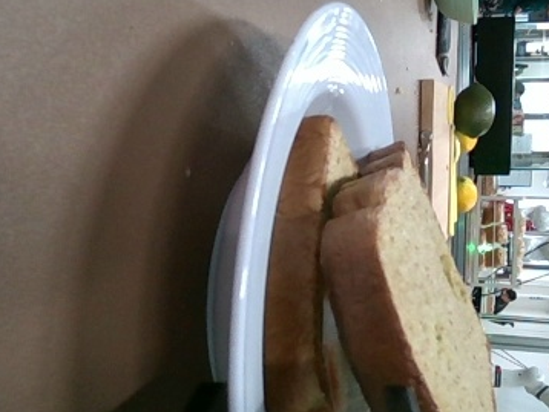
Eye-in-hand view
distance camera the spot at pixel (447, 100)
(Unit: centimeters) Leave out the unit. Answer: 84.8
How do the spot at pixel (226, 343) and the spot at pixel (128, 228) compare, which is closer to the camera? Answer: spot at pixel (128, 228)
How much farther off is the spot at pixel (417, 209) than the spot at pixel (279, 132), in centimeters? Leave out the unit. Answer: 8.7
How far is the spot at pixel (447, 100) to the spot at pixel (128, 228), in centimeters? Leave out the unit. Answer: 76.7
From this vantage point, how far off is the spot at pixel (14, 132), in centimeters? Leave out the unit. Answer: 12.0
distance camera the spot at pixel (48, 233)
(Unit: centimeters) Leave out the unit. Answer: 12.9
